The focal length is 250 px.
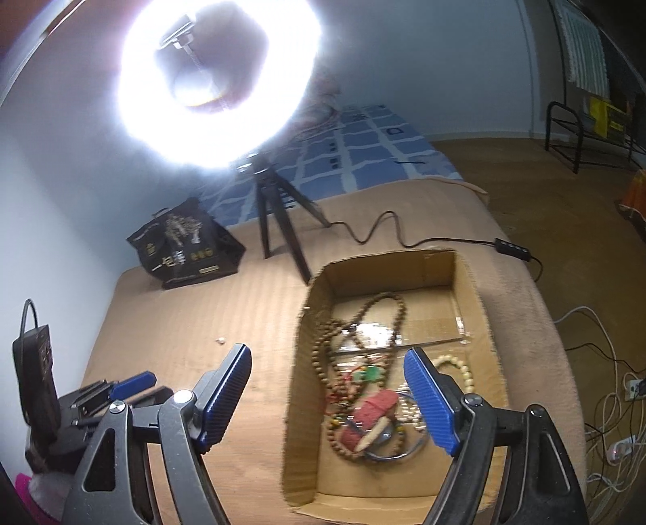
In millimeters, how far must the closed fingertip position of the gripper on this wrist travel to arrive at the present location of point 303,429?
126

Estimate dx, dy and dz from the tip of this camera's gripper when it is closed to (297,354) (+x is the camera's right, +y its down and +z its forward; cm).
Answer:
(-2.7, 3.4, 10.0)

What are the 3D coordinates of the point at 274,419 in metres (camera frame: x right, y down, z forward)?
(-0.058, 0.159, 0.249)

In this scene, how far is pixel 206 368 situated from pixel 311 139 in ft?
3.12

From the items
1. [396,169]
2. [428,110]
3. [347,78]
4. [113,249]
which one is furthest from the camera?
[428,110]

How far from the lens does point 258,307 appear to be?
374mm

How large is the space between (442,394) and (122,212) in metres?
0.98

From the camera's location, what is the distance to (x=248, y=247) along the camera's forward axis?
489mm

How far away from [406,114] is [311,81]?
79.3cm

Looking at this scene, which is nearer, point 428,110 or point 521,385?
point 521,385

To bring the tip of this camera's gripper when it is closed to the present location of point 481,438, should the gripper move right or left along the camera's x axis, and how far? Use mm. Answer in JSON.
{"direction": "right", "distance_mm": 46}

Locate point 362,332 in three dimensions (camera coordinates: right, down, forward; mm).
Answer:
(44, 60, 284)

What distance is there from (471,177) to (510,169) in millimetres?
285

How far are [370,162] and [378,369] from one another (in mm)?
554

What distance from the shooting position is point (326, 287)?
0.30 meters

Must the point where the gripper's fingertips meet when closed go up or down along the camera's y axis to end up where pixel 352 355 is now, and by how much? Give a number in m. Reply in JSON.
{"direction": "down", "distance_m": 0.048}

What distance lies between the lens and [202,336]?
0.37 metres

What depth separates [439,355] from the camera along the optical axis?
237 millimetres

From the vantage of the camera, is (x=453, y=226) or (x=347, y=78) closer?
(x=453, y=226)

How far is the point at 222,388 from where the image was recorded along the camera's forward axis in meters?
0.08

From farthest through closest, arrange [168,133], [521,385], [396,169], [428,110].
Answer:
[428,110] → [396,169] → [168,133] → [521,385]

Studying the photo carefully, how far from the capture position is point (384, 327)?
0.28m

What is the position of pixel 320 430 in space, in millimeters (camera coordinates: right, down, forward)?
(-5, 153, 222)

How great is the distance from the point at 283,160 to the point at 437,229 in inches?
26.59

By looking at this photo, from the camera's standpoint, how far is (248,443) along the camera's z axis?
23.5cm

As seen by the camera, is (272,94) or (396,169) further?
(396,169)

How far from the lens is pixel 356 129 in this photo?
0.87m
